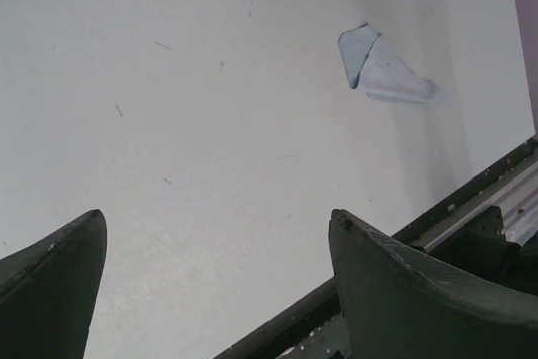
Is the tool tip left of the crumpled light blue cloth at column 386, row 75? yes
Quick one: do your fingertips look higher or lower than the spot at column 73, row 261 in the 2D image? higher
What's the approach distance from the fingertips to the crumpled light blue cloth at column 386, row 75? 12.4 in
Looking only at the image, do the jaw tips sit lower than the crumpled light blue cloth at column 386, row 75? yes
